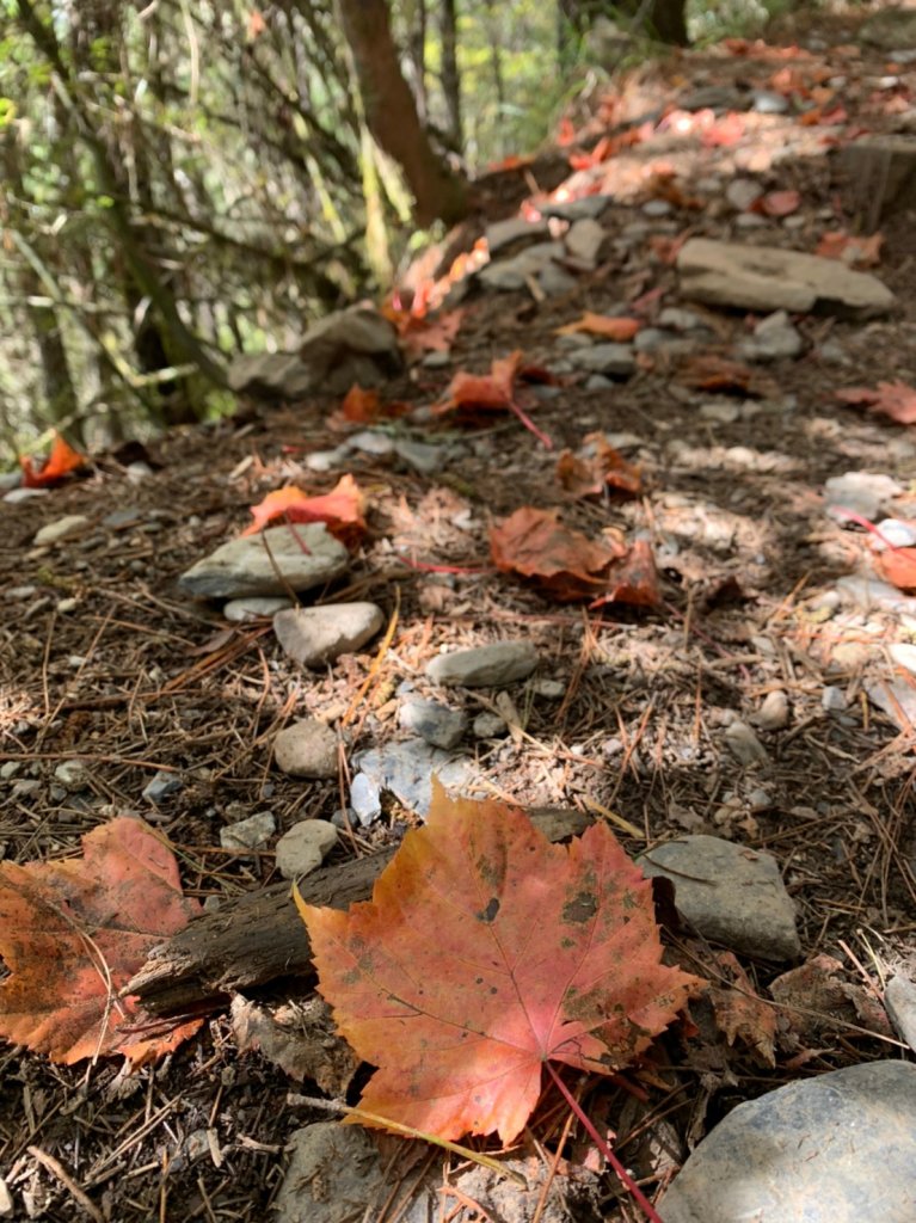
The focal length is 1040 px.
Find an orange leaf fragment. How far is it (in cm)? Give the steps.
Position in the image: (493, 966)
Endpoints: (339, 1025), (651, 911)
Apparent size = √((651 − 339)² + (1025 − 911)²) = 332 px
Actual size ≈ 8.8 cm
Distance from the camera = focal length × actual size / apparent size = 1040 × 8.8 / 332 = 27.6 cm
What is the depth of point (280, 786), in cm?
37.9
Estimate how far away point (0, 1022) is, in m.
0.277
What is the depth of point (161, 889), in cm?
31.8
